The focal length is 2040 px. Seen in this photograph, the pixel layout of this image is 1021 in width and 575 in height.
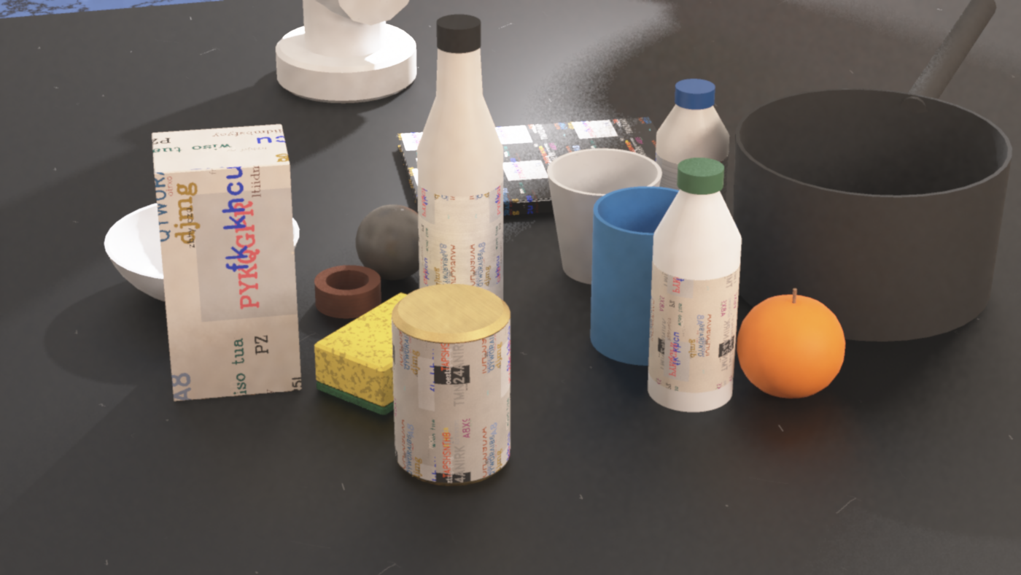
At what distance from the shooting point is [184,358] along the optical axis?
137.1 centimetres

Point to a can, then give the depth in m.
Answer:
[451, 384], 1.255 m

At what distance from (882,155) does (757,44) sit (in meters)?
0.416

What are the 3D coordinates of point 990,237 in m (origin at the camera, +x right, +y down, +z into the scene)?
(0.344, -0.036, 1.467)

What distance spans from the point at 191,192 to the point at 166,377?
0.527 feet

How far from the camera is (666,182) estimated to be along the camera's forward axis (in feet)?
5.110

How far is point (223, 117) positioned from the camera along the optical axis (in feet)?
5.991

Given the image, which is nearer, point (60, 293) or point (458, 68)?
point (458, 68)

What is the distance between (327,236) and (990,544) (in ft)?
1.989

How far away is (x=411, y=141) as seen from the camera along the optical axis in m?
1.749

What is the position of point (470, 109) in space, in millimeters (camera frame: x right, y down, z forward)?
(-28, -121, 1391)

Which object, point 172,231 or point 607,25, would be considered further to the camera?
point 607,25

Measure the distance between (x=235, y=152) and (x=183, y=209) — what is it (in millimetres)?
52

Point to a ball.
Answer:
(389, 241)

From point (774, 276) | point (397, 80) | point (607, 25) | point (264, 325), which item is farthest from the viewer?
point (607, 25)

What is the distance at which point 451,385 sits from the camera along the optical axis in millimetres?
1255

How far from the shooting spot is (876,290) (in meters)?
1.442

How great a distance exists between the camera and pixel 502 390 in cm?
127.8

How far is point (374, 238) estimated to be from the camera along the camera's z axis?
151.3 centimetres
